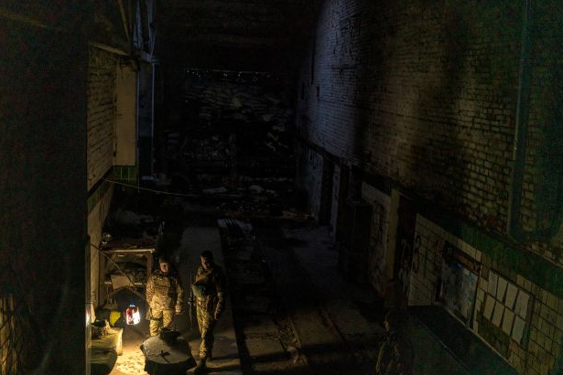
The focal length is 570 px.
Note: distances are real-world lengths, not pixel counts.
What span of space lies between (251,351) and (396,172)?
15.1 ft

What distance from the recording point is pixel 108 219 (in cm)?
1132

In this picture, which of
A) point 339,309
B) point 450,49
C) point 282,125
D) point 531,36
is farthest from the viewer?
point 282,125

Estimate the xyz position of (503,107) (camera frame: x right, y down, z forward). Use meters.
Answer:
(2.91, -1.05, 7.49)

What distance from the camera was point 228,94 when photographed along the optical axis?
22.9m

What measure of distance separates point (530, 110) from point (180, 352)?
18.2ft

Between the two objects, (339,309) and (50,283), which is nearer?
(50,283)

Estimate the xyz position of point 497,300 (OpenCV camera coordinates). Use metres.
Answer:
(2.84, 1.49, 7.54)

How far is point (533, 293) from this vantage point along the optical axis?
668 centimetres

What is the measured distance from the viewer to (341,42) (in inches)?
645

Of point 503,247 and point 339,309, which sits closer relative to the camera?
point 503,247

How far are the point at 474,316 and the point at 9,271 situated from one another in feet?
20.3

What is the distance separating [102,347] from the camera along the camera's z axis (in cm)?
801

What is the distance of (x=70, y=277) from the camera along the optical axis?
709 centimetres

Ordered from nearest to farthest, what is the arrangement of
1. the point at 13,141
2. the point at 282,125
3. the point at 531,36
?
the point at 13,141 < the point at 531,36 < the point at 282,125

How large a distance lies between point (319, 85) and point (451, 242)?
11143 millimetres

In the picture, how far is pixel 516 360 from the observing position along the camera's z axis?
23.2 ft

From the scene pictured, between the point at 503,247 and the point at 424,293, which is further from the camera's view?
the point at 424,293

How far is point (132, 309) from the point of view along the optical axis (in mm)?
8510

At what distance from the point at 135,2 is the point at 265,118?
10.7 metres

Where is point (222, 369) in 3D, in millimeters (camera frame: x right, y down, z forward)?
(-893, 2769, 8716)

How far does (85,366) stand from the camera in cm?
706

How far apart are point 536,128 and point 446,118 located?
2678mm
